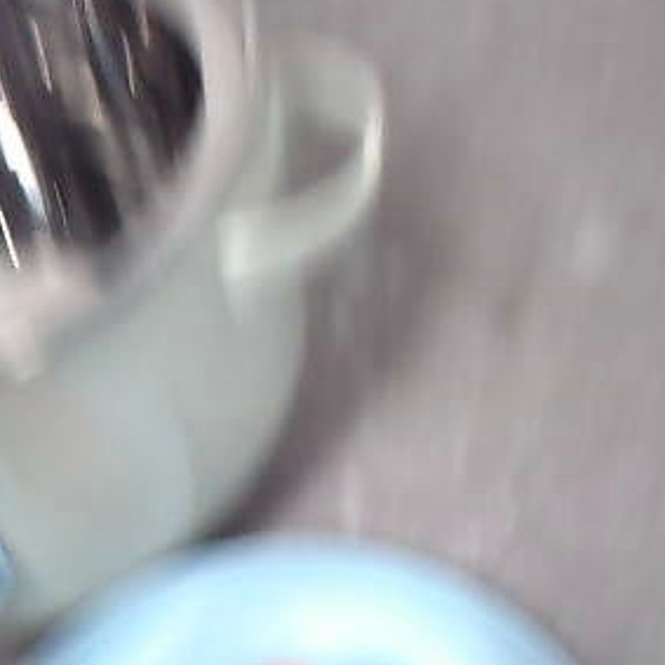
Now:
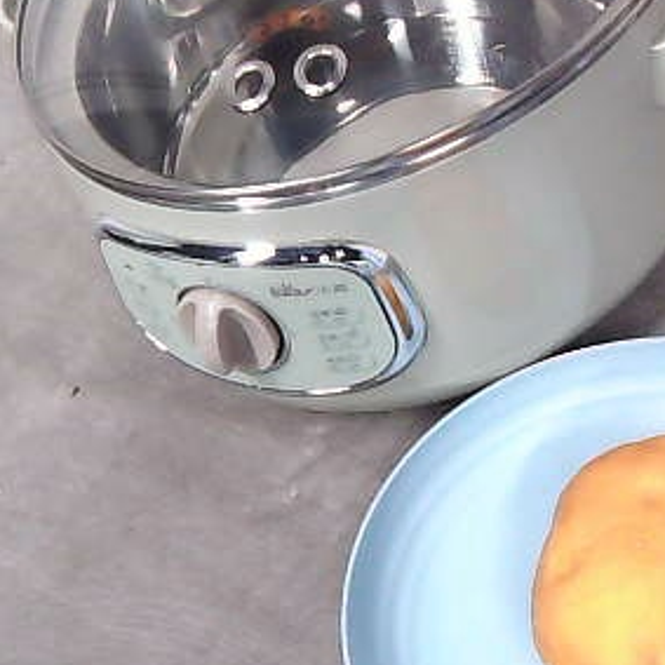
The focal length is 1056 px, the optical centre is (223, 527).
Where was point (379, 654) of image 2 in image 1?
out of view
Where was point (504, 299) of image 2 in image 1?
[93, 525]
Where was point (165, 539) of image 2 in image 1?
out of view
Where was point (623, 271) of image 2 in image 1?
[223, 480]
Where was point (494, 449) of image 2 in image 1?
out of view
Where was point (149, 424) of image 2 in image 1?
out of view
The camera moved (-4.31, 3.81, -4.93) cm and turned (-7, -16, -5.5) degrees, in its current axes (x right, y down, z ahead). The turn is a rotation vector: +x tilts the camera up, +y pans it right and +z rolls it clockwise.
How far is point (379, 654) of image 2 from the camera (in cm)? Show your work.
Match in image 1: out of view, so can't triangulate
Depth by eye ~ 37.1 cm
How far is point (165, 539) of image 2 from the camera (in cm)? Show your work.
Match in image 1: out of view, so can't triangulate
Depth by eye ~ 44.2 cm
